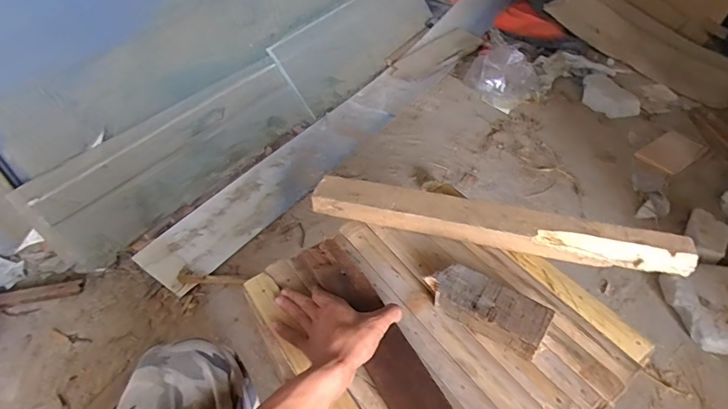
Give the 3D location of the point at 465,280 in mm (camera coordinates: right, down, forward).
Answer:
(129, 96, 552)

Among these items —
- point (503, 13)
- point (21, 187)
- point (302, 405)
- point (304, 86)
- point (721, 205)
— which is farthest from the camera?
point (503, 13)

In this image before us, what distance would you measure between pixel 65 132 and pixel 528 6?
2.026 m

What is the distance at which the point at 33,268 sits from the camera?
42.69 inches

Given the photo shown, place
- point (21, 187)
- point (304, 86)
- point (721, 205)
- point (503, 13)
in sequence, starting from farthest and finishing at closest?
point (503, 13) → point (304, 86) → point (721, 205) → point (21, 187)

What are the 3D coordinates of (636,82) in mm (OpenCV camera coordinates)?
(1073, -479, 1707)

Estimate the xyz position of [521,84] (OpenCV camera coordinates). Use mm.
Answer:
(583, -445, 1609)

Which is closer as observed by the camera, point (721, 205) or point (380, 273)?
point (380, 273)

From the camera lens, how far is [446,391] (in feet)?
1.615

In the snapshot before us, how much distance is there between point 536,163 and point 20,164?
1.407 meters

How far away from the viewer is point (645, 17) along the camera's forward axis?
6.627ft

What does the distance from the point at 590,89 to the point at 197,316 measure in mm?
1569

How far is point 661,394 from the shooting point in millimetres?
857

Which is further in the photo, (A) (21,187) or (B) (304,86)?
(B) (304,86)

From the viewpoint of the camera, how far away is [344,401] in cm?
47.9

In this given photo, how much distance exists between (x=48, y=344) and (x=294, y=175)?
73.7 centimetres

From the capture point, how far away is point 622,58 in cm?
185.6

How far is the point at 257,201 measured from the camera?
1280 mm

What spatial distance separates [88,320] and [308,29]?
123.7 cm

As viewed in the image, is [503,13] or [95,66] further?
[503,13]

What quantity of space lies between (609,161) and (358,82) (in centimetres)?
100.4

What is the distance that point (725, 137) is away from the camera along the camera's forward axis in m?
1.434

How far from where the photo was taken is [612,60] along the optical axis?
1.850 meters
